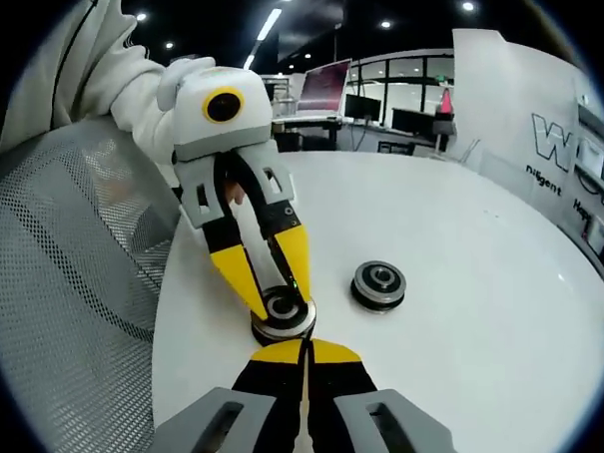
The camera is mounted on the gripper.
In three-dimensional space, how far apart are the point at <415, 85> and the point at <359, 74> in mm? Digits only.
Answer:
1505
In three-dimensional space, how far apart are the point at <173, 372> and the point at <312, 241> in mm? Digits only.
Answer:
176
In three-dimensional space, how far apart are the point at <429, 281> and the point at <447, 194> in mm? Digits only.
Answer:
334
I want to know how far the point at <415, 85> is from the camera. Measure in mm. Digits only.
Answer:
2434
How far away does the point at <173, 372> sit from the point where this was shot in mm? Digits only.
Answer:
90
From the camera, how far is the point at <447, 194> in mm? Digits only.
Answer:
395
Looking at this photo, what's the depth of the point at <359, 74> in mm? Digits only.
Answer:
3455
Quick sanity check: the point at <312, 241> more than 90 millimetres out from the camera?
Answer:
Yes
